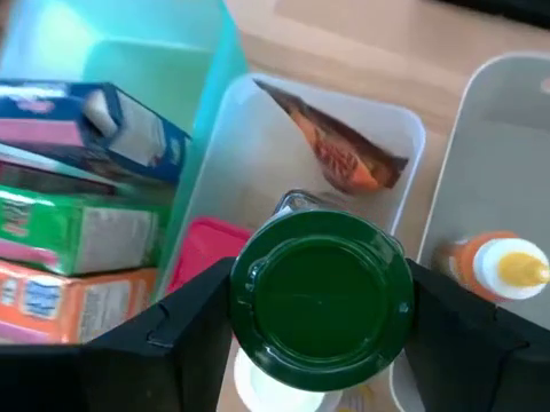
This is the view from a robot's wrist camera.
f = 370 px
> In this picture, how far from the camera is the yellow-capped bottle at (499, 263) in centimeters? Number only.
16.0
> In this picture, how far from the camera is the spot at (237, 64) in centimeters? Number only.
27.9
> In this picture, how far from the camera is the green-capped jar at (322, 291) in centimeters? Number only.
8.6
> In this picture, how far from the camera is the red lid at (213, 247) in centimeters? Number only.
21.3
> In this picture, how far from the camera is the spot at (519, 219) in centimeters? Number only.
24.5
